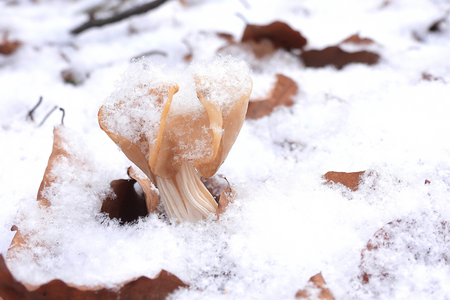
(1) Is the snow clump on mushroom cap farther from the camera than the curled dead leaf at x=44, y=183, or is it the other way around? Format: JSON
Solution: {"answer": "curled dead leaf"}
(2) How far from the camera would you say the small brown leaf fragment at x=337, y=57 is? Answer in millimetres. Format: JSON
Solution: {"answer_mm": 273}
(3) camera to the white ribbed mushroom stem distance pls
Answer in millimetres. Format: JSON
Solution: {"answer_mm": 152}
(4) camera to the mushroom distance pls
Answer in millimetres. Format: JSON
Solution: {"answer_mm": 142}
(5) Estimate depth: point x=345, y=247. Answer in millimetres. Format: JSON
Solution: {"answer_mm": 139}
(6) Depth to point x=220, y=215, please. Answer in millimetres. Format: JSON
Solution: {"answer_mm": 150}
(7) Depth reading at point x=377, y=68? Answer in millimetres. Format: JSON
Solution: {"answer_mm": 264}
